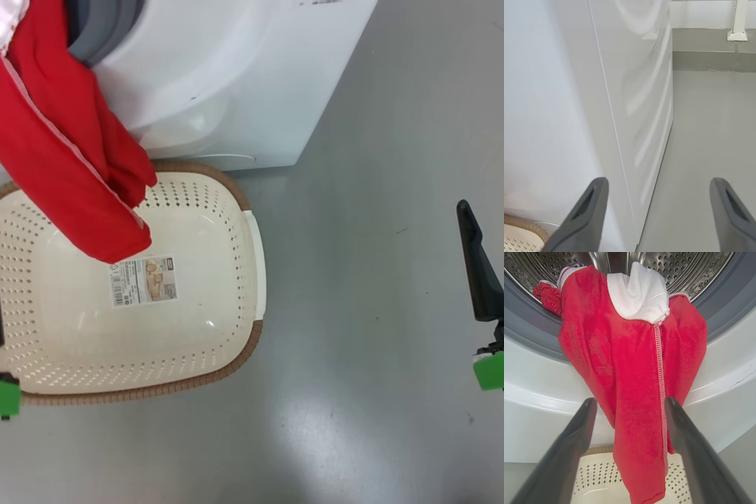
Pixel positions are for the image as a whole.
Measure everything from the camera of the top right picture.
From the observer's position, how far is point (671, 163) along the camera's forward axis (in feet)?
2.110

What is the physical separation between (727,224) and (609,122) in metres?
0.212

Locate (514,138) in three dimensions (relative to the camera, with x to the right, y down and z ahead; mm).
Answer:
(-118, 14, 271)

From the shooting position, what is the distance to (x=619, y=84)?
30.1 centimetres

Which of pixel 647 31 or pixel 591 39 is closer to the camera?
pixel 591 39

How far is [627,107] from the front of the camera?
0.337m

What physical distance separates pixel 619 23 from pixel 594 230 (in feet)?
0.812

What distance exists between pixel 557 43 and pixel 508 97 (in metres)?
0.078

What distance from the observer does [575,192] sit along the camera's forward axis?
0.303 m

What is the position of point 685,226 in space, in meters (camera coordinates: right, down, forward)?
(0.112, 0.204, 0.494)

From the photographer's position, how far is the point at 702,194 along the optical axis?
0.553 meters

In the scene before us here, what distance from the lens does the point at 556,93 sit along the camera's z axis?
0.720 feet

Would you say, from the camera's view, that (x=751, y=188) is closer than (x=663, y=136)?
Yes

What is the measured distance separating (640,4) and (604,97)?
16.2 centimetres

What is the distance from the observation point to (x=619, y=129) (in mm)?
311

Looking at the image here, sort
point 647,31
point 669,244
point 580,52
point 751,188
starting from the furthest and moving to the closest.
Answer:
point 751,188
point 669,244
point 647,31
point 580,52

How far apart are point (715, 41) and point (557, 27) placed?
1.013m

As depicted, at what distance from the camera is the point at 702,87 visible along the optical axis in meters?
0.939

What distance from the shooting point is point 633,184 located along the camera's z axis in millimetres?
397

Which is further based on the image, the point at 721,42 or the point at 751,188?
the point at 721,42

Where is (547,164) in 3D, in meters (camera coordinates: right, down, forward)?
(-0.090, 0.042, 0.282)

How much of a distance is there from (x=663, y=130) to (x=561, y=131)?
408mm

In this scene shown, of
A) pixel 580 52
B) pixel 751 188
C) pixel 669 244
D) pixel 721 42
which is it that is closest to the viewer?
pixel 580 52
